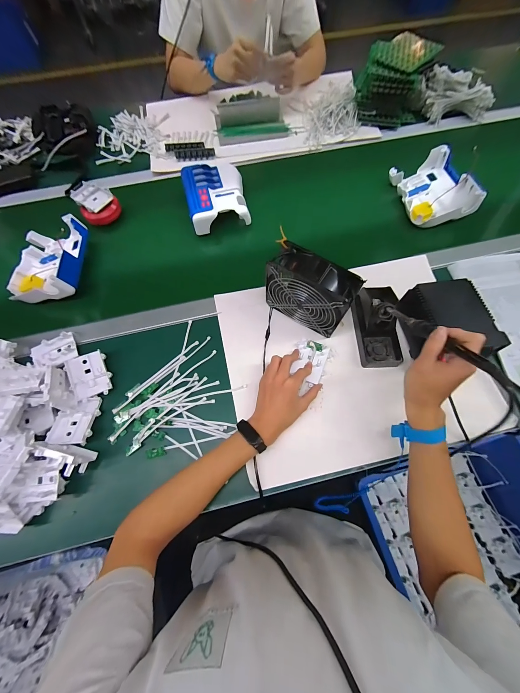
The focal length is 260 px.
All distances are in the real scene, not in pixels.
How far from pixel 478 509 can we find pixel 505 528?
0.199 ft

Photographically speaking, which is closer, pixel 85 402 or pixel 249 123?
pixel 85 402

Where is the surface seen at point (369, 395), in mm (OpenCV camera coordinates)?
(201, 91, 482)

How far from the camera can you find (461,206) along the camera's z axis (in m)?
0.577

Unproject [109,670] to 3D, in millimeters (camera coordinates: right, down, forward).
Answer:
(-127, 274, 220)

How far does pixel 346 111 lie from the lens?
0.748 metres

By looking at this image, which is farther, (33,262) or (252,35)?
(252,35)

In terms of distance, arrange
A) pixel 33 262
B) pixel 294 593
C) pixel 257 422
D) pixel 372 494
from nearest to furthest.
pixel 294 593 < pixel 257 422 < pixel 33 262 < pixel 372 494

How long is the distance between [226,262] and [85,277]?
0.333 m

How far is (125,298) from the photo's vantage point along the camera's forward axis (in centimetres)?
65.0

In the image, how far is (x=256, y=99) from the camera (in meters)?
0.709

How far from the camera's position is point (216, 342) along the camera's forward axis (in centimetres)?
52.4

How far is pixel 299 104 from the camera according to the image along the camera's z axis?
2.573 ft

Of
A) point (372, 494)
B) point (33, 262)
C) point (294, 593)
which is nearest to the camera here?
point (294, 593)

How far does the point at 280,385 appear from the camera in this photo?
0.432 m

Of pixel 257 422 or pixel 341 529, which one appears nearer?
pixel 257 422

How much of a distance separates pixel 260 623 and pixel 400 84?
1.087 metres

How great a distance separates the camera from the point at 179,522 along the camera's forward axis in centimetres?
36.5

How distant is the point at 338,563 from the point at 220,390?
0.304 meters

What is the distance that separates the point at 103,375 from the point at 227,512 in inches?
17.00

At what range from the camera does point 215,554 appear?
0.475 metres

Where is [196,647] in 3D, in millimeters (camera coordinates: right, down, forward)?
(-52, 250, 217)

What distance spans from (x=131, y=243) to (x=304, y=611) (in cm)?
72.9
